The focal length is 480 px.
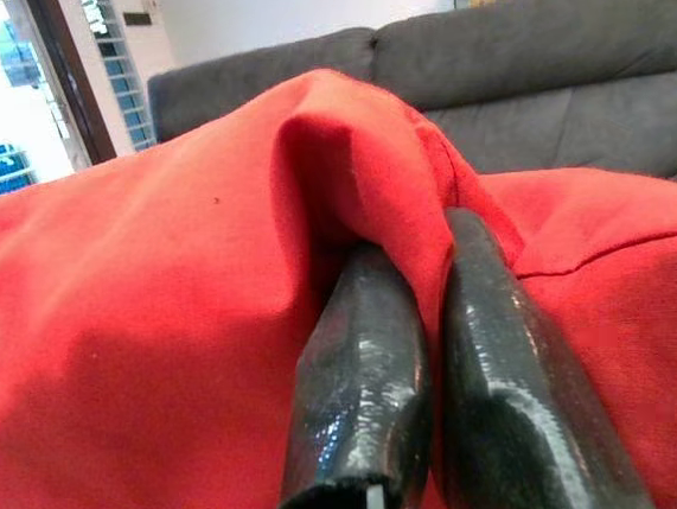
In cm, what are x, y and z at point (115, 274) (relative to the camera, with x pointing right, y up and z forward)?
(-4.0, -0.3, 8.4)

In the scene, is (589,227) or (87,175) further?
(87,175)

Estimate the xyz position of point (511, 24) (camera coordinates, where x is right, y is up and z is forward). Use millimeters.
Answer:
(338, 451, 932)

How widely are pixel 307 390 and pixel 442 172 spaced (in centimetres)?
6.0

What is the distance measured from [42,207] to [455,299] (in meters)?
0.12

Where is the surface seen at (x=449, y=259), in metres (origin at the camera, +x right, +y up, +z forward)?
(0.016, -0.001, 0.070)

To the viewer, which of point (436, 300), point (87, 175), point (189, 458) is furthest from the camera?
point (87, 175)

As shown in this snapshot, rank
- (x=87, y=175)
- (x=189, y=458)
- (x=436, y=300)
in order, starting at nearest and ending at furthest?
(x=436, y=300), (x=189, y=458), (x=87, y=175)

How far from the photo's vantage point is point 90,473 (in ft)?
0.32

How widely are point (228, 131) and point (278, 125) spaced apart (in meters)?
0.01

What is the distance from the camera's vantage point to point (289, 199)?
0.08 meters

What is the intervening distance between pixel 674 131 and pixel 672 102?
0.05m

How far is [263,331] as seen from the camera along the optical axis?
2.99 inches

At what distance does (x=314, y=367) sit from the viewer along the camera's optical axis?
59 millimetres

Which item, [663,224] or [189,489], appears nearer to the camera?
[663,224]

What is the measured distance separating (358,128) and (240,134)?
2.9 centimetres

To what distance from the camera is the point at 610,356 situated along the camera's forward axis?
7.2 cm

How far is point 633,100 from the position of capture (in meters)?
0.91

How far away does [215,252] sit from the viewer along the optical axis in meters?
0.08

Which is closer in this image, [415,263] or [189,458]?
[415,263]

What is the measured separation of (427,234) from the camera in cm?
6.8

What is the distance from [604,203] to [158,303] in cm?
8.0

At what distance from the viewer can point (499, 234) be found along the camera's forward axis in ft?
0.33
